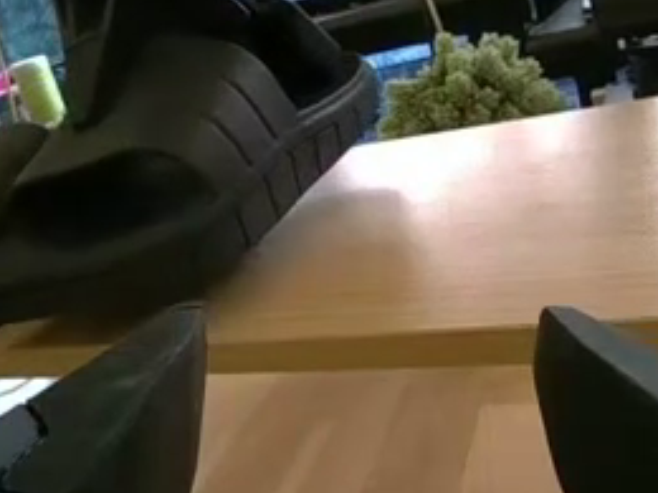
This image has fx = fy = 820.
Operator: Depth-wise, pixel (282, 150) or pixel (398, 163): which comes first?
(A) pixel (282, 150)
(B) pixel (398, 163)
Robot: (A)
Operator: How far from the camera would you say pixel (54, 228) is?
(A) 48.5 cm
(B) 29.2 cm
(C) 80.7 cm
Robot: (B)
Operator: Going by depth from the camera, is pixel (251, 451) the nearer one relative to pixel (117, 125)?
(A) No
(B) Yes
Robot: (A)
